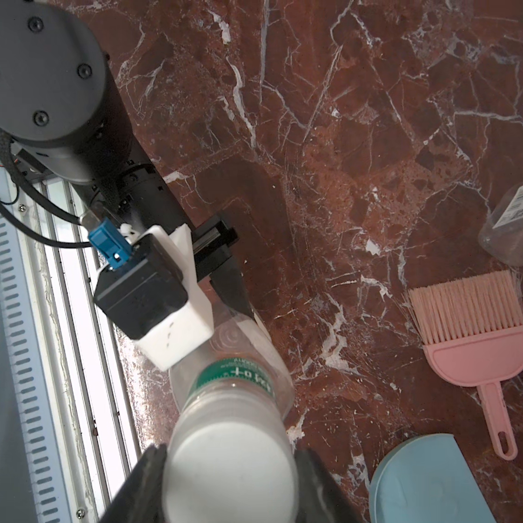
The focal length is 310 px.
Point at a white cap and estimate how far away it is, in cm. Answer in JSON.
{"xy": [229, 473], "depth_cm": 8.4}
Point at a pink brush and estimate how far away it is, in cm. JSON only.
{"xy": [468, 317], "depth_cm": 37.0}
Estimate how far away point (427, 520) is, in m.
0.352
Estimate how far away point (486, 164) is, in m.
0.399
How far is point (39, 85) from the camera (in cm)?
13.9
